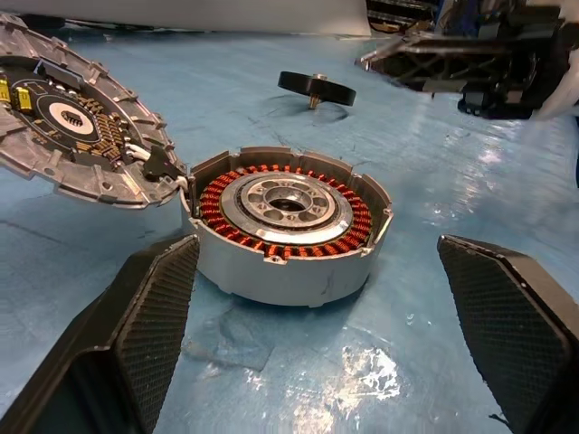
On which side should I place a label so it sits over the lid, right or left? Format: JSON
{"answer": "left"}
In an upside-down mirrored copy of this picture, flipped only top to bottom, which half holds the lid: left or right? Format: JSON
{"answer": "left"}
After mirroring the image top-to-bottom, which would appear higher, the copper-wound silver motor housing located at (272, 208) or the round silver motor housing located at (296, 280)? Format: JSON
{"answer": "the round silver motor housing"}
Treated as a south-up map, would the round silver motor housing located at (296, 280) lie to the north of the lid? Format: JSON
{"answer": "yes"}
